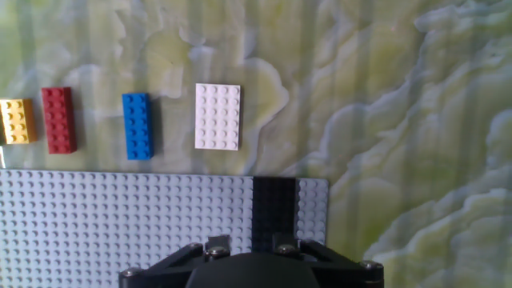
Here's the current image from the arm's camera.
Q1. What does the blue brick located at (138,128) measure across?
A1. I'd estimate 1.9 cm.

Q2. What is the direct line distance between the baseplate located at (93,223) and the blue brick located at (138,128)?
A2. The distance is about 8.8 cm.

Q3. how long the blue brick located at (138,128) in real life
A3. Maybe 4.7 cm.

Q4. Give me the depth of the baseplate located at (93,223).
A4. About 28.2 cm from the camera.

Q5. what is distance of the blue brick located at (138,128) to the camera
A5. The camera is 25.9 cm from the blue brick located at (138,128).

